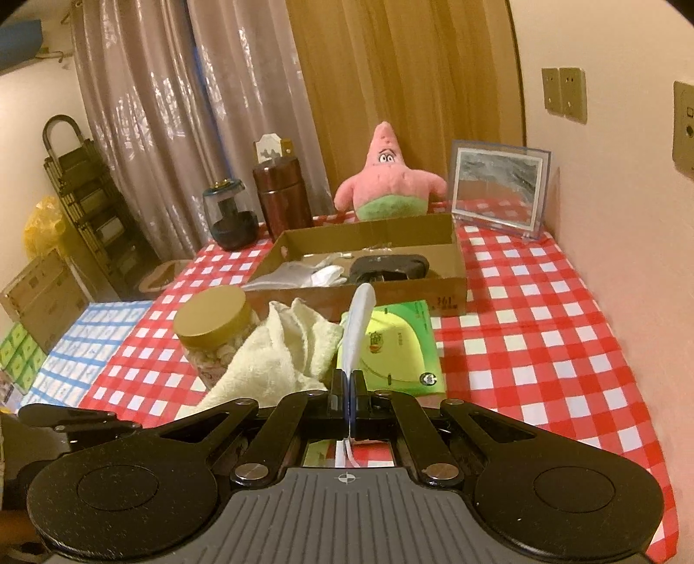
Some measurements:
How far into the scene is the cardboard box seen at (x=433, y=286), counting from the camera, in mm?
The cardboard box seen at (x=433, y=286) sits about 412 millimeters away.
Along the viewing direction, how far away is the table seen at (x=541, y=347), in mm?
Its depth is about 355 millimeters.
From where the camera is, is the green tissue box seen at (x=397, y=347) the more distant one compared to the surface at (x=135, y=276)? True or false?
False.
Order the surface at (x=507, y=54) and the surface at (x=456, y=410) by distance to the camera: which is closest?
It looks like the surface at (x=456, y=410) is nearer.
